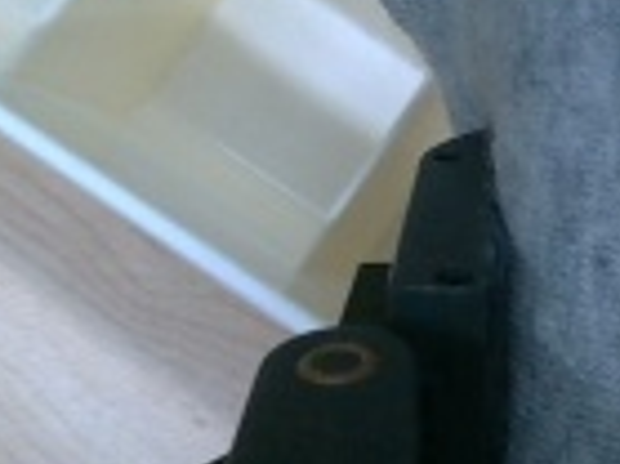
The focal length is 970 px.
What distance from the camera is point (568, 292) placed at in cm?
7.9

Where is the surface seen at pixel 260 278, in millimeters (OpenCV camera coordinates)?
(-6, 6, 136)

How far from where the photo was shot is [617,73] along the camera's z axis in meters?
0.075

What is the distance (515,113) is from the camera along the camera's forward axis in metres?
0.080

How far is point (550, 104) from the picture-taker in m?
0.077

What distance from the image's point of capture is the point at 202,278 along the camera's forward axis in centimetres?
21.1

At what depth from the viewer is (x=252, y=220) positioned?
198 millimetres

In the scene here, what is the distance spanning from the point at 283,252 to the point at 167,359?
0.041 m

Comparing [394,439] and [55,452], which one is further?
[55,452]

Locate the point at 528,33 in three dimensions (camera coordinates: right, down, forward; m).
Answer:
(0.018, -0.016, 0.078)

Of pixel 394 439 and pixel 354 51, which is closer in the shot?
pixel 394 439

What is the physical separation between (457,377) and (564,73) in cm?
2.6

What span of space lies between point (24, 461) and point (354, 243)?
94 mm

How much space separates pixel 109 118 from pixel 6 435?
0.226 feet

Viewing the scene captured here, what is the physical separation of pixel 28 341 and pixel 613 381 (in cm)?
16.2

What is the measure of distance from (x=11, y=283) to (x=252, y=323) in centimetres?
5.1

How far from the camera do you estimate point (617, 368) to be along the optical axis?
0.078m

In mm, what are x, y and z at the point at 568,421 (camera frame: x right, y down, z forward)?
(22, 16, 80)

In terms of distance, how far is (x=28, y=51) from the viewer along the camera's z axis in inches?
6.66

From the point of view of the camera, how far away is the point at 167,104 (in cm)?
21.3
